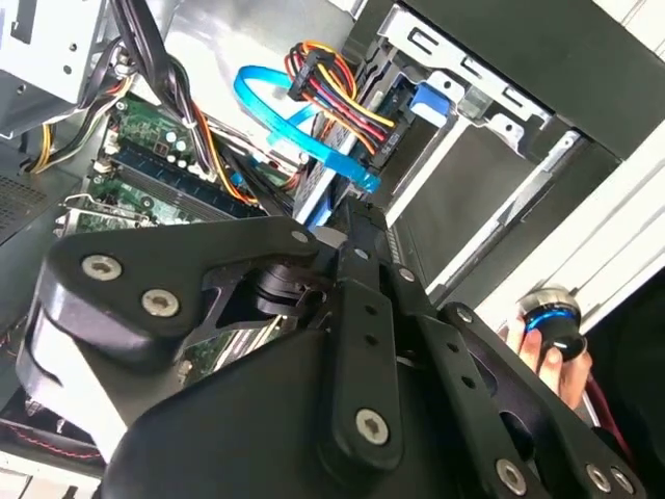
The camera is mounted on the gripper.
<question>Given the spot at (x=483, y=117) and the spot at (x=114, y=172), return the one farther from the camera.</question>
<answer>the spot at (x=114, y=172)</answer>
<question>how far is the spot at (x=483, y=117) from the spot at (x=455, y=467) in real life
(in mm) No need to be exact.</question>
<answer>160 mm</answer>
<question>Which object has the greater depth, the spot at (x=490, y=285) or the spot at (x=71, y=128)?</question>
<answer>the spot at (x=71, y=128)</answer>
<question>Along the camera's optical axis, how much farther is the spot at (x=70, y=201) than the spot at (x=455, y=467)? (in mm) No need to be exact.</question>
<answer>272 mm</answer>
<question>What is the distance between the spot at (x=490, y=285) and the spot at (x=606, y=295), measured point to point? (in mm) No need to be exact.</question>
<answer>320 mm</answer>
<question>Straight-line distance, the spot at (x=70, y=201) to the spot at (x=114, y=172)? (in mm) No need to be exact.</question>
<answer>47 mm</answer>
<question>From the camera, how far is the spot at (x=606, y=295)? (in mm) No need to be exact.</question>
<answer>448 mm</answer>
